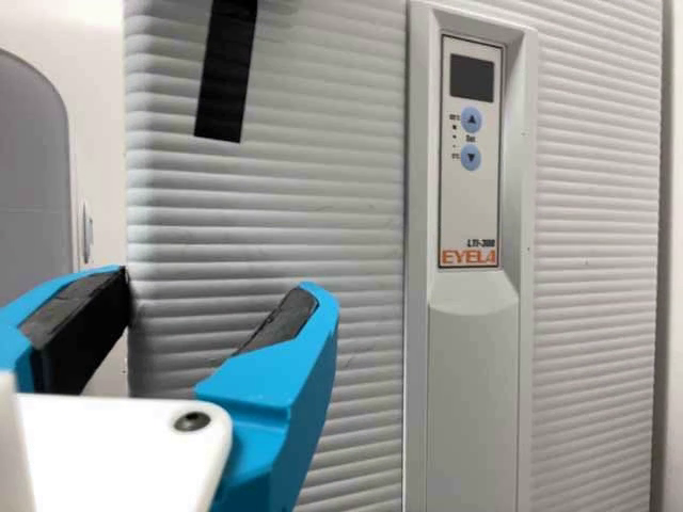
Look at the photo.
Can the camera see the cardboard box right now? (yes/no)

no

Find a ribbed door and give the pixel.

x=352, y=212

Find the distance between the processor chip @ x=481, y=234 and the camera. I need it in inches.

not found

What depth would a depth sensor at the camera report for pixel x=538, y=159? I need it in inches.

9.1

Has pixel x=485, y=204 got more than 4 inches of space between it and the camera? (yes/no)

yes

